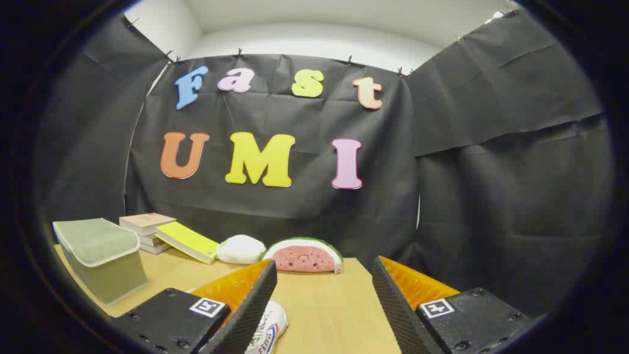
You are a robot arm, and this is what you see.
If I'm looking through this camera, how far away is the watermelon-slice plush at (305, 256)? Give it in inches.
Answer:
about 25.1 in
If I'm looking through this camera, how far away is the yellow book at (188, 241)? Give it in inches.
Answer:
about 23.8 in
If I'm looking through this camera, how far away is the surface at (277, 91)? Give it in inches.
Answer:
about 42.5 in
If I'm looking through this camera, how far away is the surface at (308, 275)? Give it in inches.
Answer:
about 23.4 in
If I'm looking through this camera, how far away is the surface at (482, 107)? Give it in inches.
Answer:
about 21.7 in
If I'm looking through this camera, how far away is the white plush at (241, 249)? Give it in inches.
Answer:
about 25.3 in
